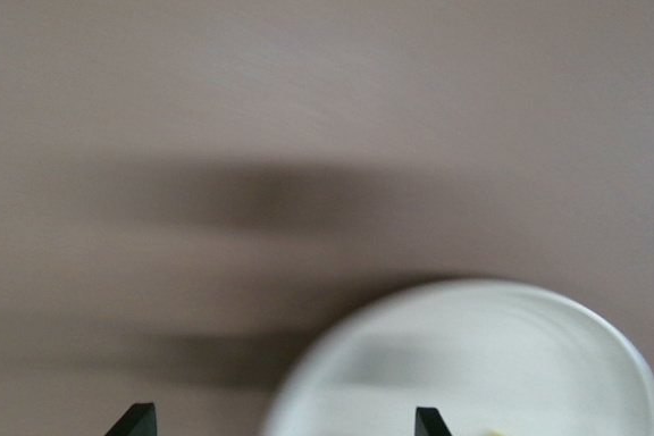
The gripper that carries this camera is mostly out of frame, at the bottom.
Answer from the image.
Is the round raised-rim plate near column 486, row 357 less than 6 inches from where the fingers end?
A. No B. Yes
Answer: B. Yes
